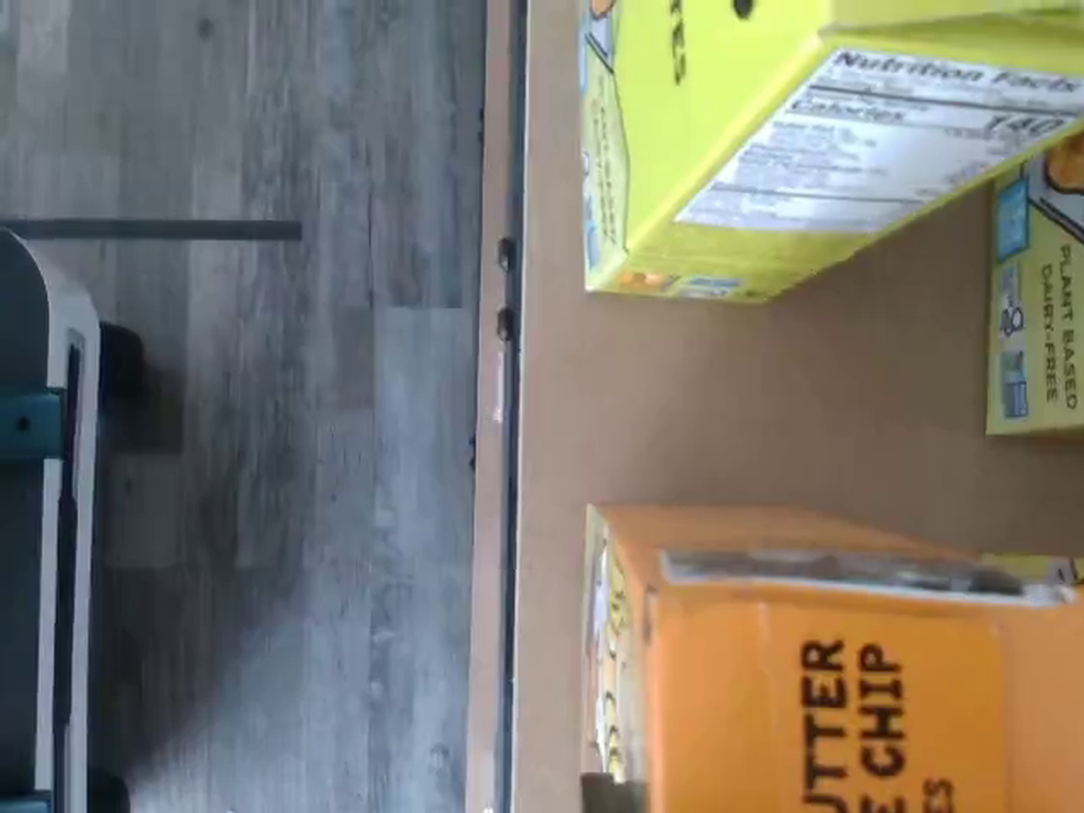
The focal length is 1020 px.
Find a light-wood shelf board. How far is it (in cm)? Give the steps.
Location: (712, 409)
Opposite edges: (522, 406), (984, 413)
Size in pixels = sqrt((984 - 522)**2 + (413 - 406)**2) = 462 px
Actual size ~ 12.4 cm
Depth = focal length * actual size / size in pixels = 1020 * 12.4 / 462 = 27.4 cm
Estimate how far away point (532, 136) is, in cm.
27.2
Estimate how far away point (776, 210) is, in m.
0.189
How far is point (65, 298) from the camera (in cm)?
66.7
